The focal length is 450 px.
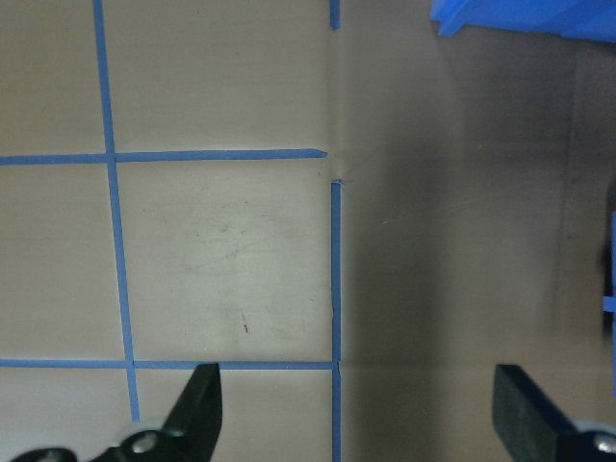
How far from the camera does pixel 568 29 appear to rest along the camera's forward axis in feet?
1.357

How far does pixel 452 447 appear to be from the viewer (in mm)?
517

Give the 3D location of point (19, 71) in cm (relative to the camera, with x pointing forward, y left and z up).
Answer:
(46.8, 30.8, 16.9)

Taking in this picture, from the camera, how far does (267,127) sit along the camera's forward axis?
46.5cm

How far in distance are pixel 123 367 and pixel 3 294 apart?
162 millimetres

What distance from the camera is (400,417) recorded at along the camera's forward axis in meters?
0.514

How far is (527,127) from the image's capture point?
451 millimetres

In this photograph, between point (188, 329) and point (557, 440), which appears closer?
point (557, 440)

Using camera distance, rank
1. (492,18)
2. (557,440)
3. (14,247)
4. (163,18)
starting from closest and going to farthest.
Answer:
(557,440)
(492,18)
(163,18)
(14,247)

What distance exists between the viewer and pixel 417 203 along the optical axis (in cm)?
47.0

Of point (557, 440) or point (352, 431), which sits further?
point (352, 431)

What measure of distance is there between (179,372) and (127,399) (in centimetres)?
7.5

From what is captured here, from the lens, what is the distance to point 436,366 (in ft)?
1.643

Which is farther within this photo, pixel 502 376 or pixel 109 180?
pixel 109 180

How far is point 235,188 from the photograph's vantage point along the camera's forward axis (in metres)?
0.478

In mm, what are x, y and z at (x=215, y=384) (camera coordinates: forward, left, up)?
(137, 30, -47)

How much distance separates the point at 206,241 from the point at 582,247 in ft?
1.320

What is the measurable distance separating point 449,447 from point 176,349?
0.337 m

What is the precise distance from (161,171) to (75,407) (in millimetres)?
307

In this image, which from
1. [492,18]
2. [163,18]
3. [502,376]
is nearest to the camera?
[502,376]

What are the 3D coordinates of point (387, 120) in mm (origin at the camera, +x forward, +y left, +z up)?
(457, -77, 114)

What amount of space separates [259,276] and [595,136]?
37.7 cm

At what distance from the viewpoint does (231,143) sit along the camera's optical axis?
47.0cm
